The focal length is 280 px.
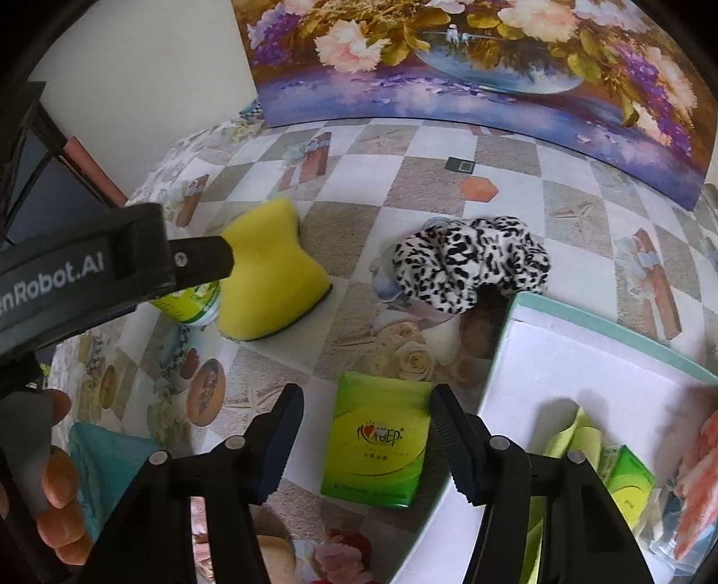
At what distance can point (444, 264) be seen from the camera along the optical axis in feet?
0.45

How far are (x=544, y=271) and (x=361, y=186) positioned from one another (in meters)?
0.16

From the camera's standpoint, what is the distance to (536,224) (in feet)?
0.53

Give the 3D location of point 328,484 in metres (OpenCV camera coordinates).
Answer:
(-0.017, 0.078, 0.111)

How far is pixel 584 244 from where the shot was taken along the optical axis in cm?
14.6

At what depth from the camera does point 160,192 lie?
13.71 inches

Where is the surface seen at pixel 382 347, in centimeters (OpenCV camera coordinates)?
(1.0, 1.8, 15.8)

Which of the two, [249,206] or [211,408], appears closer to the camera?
[211,408]

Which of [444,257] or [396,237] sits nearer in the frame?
[444,257]

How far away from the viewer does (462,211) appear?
0.18m

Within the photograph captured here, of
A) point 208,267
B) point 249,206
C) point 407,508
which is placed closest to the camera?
point 208,267

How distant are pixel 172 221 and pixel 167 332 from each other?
161 millimetres

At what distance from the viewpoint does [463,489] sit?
0.07 metres

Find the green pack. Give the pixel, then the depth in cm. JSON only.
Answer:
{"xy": [377, 445], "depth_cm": 11.5}

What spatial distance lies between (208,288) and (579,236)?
0.894ft

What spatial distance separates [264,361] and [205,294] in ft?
0.22

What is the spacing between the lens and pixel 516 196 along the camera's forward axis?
0.17m

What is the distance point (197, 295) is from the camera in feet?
0.56
